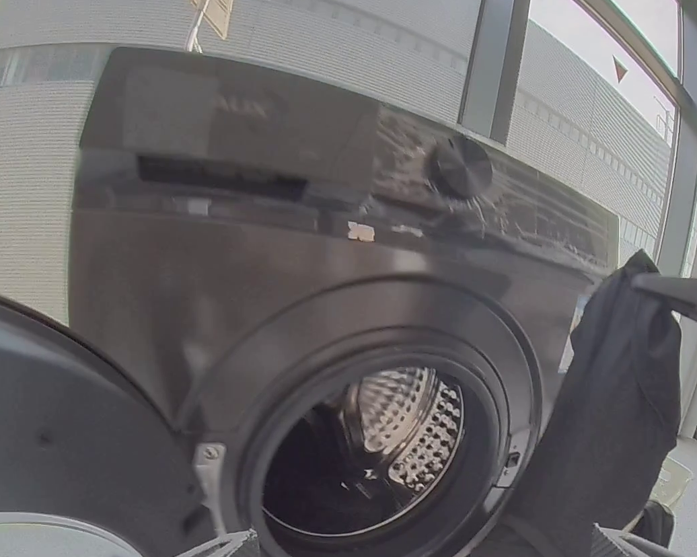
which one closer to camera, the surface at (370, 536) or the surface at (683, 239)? The surface at (370, 536)
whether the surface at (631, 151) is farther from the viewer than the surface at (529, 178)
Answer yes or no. Yes
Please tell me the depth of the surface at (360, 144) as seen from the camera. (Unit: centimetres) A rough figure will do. 28 cm
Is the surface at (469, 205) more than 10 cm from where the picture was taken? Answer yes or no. Yes
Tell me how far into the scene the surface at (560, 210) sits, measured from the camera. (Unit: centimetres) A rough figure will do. 36 cm
